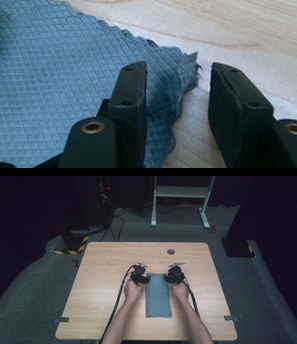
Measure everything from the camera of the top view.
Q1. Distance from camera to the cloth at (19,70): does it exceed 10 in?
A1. no

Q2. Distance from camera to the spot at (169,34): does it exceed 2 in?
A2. yes

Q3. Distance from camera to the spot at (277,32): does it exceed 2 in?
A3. yes

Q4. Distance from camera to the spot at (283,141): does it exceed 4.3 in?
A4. no

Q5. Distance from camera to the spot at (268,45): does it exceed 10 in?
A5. no

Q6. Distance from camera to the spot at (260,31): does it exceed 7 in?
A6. no

